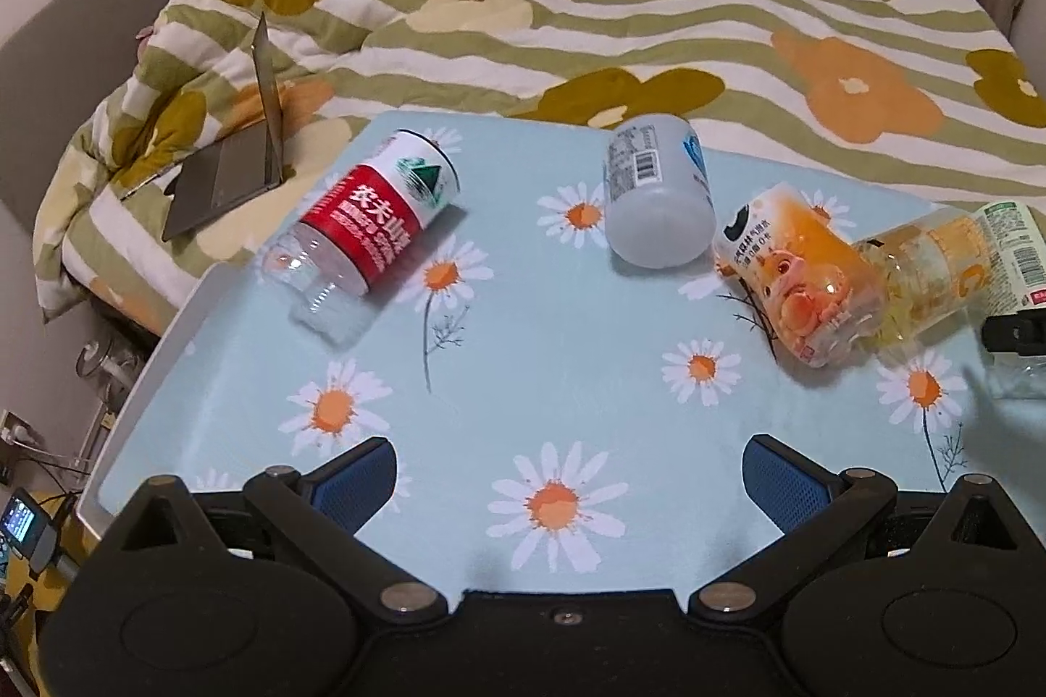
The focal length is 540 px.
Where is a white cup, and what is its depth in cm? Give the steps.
Location: (656, 192)
Opposite edges: (605, 191), (710, 191)
Size in pixels = 710 - 605 = 105 px
Physical size ≈ 5.7 cm
Distance = focal length × physical size / size in pixels = 540 × 5.7 / 105 = 29.3 cm
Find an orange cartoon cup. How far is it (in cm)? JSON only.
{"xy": [797, 283], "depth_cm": 23.7}
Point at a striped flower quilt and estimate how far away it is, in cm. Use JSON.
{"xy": [653, 26], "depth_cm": 82.2}
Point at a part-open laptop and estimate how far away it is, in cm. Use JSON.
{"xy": [232, 156], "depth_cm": 75.9}
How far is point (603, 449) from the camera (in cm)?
25.6
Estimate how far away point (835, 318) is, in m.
0.224
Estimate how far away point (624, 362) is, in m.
0.280
